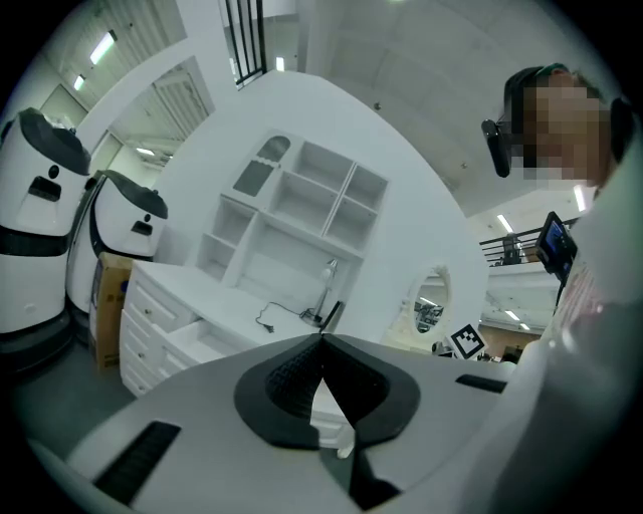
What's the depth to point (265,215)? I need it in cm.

84.5 centimeters

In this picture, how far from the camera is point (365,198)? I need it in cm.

114.9 centimeters

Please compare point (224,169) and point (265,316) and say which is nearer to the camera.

point (265,316)

